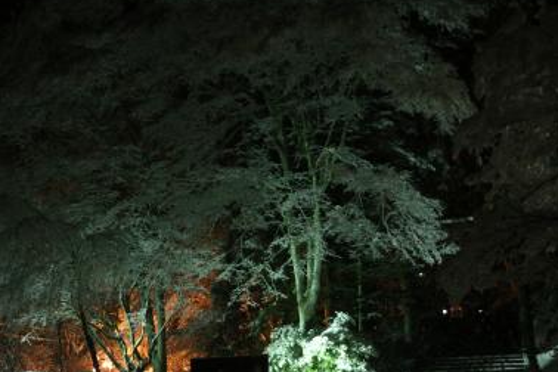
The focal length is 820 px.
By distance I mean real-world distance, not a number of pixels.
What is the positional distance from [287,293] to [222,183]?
6.44 m

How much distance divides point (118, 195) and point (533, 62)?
51.7ft

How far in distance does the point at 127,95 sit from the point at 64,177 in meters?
2.51

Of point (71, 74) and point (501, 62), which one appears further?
point (71, 74)

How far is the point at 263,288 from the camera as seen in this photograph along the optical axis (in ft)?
77.1

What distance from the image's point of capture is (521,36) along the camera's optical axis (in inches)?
228

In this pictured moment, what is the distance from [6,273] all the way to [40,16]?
594 cm

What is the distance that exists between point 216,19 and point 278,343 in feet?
26.3

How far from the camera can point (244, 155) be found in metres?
21.2

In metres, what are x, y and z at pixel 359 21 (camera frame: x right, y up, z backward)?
(1.66, 3.40, -16.82)

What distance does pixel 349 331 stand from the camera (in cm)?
1975

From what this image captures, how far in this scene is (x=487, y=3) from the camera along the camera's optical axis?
17.4 metres

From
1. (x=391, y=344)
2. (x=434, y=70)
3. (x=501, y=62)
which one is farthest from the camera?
(x=391, y=344)

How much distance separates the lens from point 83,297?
1860 cm

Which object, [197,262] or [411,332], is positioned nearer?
[197,262]

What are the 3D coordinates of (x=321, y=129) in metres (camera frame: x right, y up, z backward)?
(1.09, 1.48, -21.16)

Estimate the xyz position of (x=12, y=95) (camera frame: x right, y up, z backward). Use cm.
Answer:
(-584, 199, -1771)

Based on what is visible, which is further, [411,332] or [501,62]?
[411,332]

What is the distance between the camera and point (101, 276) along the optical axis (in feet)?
61.0

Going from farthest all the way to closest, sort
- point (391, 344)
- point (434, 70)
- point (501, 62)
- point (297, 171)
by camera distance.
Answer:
point (391, 344) > point (297, 171) > point (434, 70) > point (501, 62)

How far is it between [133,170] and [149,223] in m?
1.39

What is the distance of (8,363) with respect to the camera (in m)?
27.6

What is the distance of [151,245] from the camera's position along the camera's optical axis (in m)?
20.0
